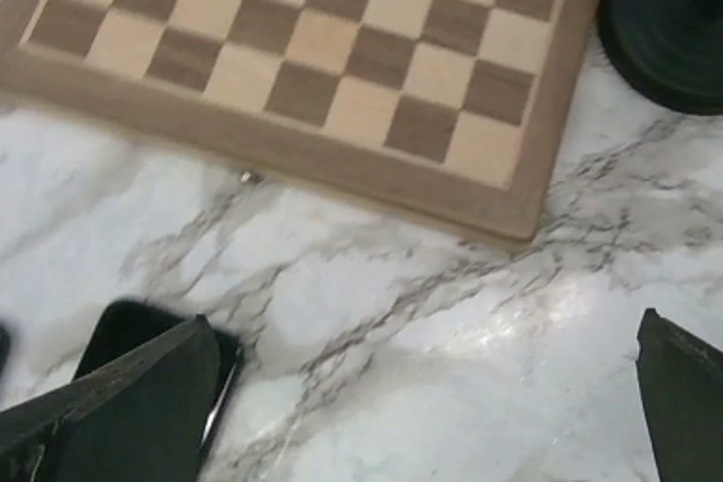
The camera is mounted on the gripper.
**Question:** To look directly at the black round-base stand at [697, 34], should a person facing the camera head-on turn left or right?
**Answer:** left

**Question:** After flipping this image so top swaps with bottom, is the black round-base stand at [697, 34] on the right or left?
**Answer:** right

